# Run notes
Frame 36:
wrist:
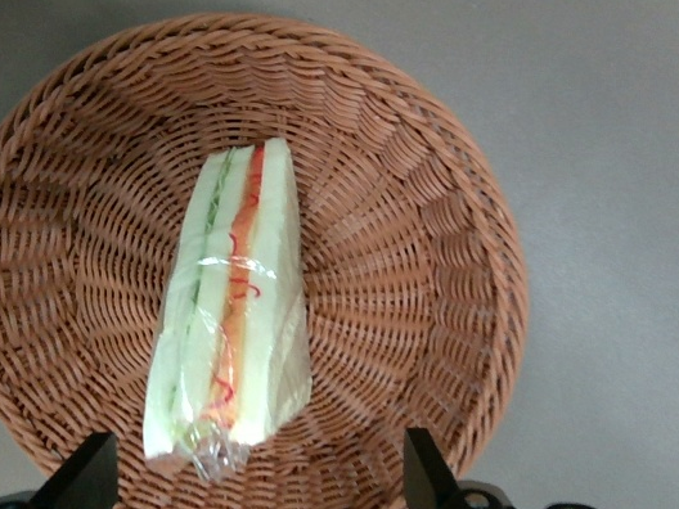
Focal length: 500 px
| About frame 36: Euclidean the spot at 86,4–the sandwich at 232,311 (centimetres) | 20 |
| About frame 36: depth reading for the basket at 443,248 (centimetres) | 27 |
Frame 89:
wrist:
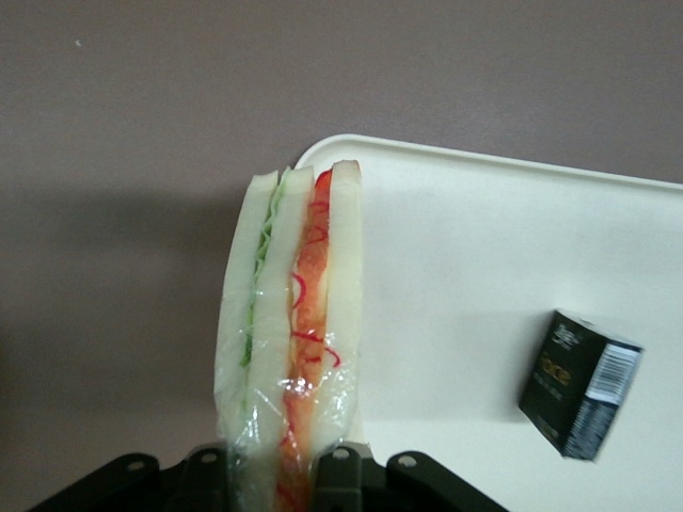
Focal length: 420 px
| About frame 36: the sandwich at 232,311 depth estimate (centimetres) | 20 |
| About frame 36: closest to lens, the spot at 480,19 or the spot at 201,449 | spot at 201,449 |
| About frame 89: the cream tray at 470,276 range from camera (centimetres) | 27 |
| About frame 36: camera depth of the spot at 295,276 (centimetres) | 24 |
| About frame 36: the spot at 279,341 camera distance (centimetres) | 21 |
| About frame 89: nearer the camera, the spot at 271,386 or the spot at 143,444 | spot at 271,386 |
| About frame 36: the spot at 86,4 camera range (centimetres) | 27 |
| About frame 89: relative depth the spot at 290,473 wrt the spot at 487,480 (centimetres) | -19 |
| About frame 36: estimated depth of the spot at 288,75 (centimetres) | 23 |
